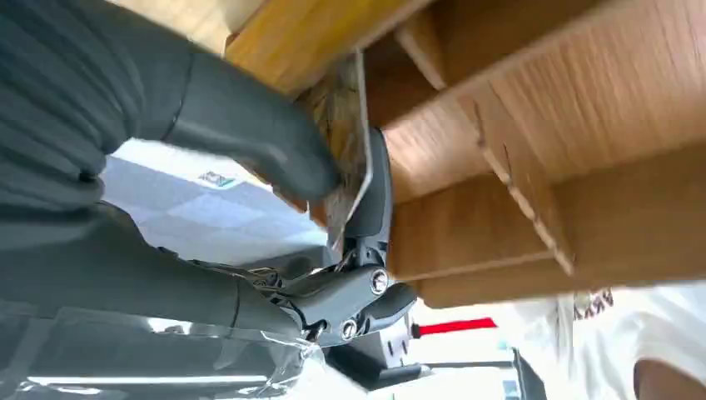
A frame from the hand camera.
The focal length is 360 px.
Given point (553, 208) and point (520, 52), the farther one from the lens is point (553, 208).
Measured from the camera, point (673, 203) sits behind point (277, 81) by 3.3 centimetres.
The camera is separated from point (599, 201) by 19.4 centimetres.
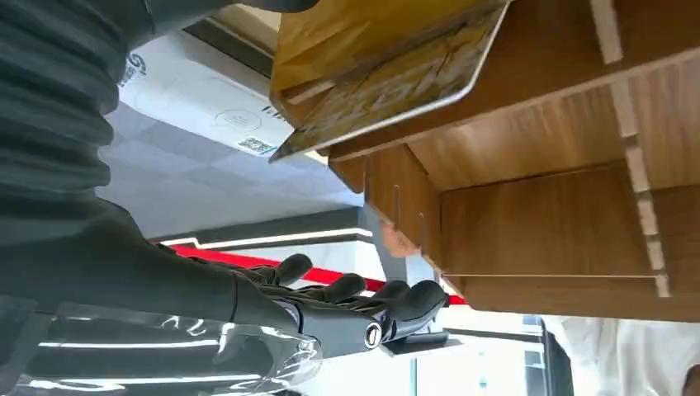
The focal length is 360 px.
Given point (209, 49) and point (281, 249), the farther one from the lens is point (281, 249).
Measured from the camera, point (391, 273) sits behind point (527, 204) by 107.8 centimetres.
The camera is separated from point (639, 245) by 14.9 centimetres.
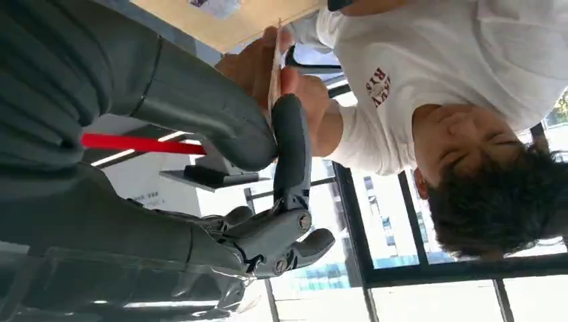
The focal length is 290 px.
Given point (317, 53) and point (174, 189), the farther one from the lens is point (174, 189).
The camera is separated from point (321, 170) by 314.0 centimetres.
